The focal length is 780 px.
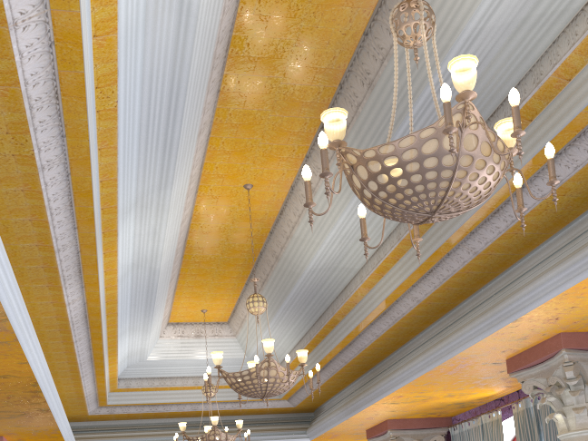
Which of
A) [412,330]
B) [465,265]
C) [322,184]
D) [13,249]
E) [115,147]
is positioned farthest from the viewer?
[412,330]

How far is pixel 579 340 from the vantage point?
7.10 meters

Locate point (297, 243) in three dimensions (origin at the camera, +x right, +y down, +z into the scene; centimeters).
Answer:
(3, 25, 844)

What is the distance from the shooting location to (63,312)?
723cm

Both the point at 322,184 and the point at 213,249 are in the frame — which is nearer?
the point at 322,184

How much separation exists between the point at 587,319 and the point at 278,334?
5.05m

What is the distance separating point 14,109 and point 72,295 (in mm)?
3016

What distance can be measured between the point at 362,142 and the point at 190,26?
2067 mm

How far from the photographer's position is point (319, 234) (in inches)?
311

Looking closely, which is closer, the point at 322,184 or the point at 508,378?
the point at 322,184

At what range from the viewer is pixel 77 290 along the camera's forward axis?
6.91 meters

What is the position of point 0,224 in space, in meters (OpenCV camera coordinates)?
(-1.97, 0.04, 5.41)

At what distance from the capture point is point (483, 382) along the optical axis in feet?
29.9

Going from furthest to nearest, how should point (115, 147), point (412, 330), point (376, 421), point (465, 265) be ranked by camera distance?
point (376, 421), point (412, 330), point (465, 265), point (115, 147)

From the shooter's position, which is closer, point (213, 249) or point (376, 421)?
point (213, 249)

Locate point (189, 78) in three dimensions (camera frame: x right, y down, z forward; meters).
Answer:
(-0.65, -0.85, 5.29)

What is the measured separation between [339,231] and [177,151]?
85.5 inches

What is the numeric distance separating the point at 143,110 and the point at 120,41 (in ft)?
2.99

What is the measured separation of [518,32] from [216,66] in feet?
6.62

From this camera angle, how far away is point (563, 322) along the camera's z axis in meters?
6.77

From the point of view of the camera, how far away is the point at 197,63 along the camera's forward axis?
208 inches

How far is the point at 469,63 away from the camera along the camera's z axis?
3.20 m

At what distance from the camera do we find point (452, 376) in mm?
8607
